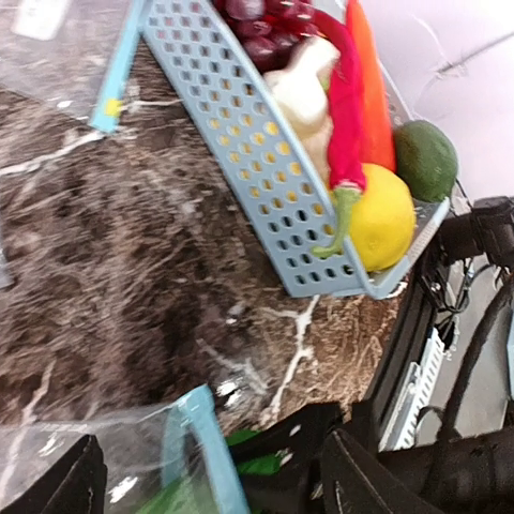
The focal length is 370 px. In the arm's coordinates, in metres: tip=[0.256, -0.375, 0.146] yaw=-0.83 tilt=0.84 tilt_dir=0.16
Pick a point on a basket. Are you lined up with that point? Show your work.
Basket: at (277, 187)
Spot straight below the gripper: (99, 399)
Gap right in the picture ≈ 0.102 m
Gap up in the picture ≈ 0.136 m
Picture right, in the arm's axes = (cos(yaw), sin(yaw)) = (cos(-0.83), sin(-0.83)) = (0.675, -0.738)
Picture up, in the arm's axes = (-sin(yaw), cos(yaw)) = (0.738, 0.675)
Move = gap right * picture right + gap up * picture up = 0.102 * (0.675, -0.738) + 0.136 * (0.738, 0.675) = (0.169, 0.017) m
Target = tip + move = (0.256, -0.375) + (0.169, 0.017) = (0.425, -0.358) m
Length of the move = sqrt(0.169^2 + 0.017^2) = 0.170 m
Lined up (within 0.02 m)? 0.170 >= 0.02, so no
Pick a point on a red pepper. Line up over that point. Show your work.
Red pepper: at (345, 95)
Spot straight below the gripper: (99, 399)
Gap right in the picture ≈ 0.126 m
Gap up in the picture ≈ 0.192 m
Picture right, in the arm's axes = (cos(yaw), sin(yaw)) = (cos(-0.83), sin(-0.83)) = (0.675, -0.738)
Picture up, in the arm's axes = (-sin(yaw), cos(yaw)) = (0.738, 0.675)
Move = gap right * picture right + gap up * picture up = 0.126 * (0.675, -0.738) + 0.192 * (0.738, 0.675) = (0.227, 0.037) m
Target = tip + move = (0.256, -0.375) + (0.227, 0.037) = (0.483, -0.338) m
Length of the move = sqrt(0.227^2 + 0.037^2) = 0.230 m
Lined up to begin with (within 0.02 m)? 0.230 >= 0.02, so no
